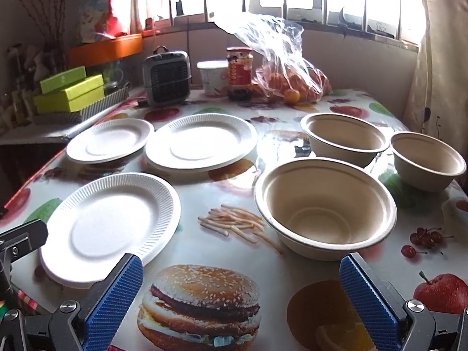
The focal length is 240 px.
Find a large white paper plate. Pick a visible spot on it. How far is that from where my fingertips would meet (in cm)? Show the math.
Where the fingertips would meet: pixel (242, 252), depth ≈ 12.9 cm
Large white paper plate: pixel (200, 142), depth ≈ 37.6 cm
Ahead = object depth − fingertip depth = 37.6 − 12.9 = 24.7 cm
Right of the fingertips ≈ -6.4 cm
Down from the fingertips ≈ -10.8 cm
Total distance = √(ahead² + right² + down²) = √(24.7² + (-6.4)² + (-10.8)²) = 27.7 cm
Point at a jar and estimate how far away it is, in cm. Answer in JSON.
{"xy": [239, 56], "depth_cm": 50.8}
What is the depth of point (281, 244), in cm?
21.8
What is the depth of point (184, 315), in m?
0.16
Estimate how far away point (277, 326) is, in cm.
15.3
